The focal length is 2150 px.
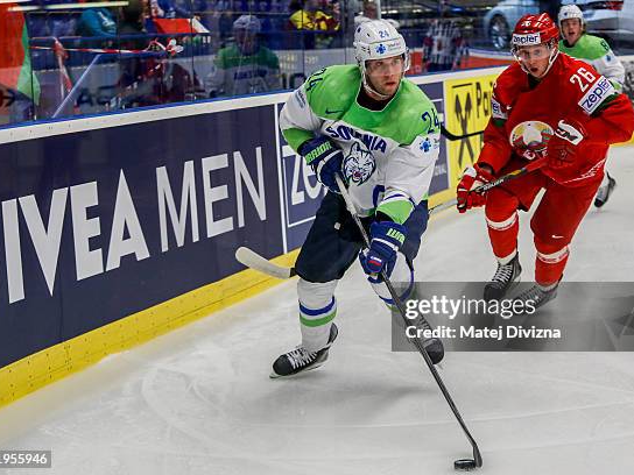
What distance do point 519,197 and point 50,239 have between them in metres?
2.44

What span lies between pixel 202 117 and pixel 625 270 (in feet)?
8.07

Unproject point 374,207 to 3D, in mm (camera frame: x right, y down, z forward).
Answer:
(202, -104, 7511)

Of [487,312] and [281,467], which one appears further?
[487,312]

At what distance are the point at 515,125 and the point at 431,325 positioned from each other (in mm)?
929

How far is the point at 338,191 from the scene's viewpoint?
7418 mm

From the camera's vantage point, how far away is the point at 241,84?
35.4 ft

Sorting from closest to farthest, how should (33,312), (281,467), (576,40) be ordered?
(281,467), (33,312), (576,40)

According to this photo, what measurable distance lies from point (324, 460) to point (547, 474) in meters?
0.70

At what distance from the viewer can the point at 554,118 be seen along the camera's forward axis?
342 inches

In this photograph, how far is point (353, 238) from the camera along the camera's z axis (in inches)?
295

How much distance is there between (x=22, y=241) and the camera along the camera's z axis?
23.9ft

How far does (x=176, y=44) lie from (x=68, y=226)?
110 inches

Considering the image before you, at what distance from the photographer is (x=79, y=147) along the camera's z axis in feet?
26.3

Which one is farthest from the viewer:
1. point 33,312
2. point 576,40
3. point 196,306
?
point 576,40

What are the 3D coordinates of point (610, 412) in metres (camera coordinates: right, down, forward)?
(0.94, 0.56, 6.87)

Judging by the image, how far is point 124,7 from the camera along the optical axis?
9.72 meters

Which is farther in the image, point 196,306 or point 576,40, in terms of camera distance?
point 576,40

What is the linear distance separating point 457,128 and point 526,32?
6.59 metres

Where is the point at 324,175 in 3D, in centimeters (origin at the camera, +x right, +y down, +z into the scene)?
(3, -21, 729)

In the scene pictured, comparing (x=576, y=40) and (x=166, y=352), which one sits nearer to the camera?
(x=166, y=352)

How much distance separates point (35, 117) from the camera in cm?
801

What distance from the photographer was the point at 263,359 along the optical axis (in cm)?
832
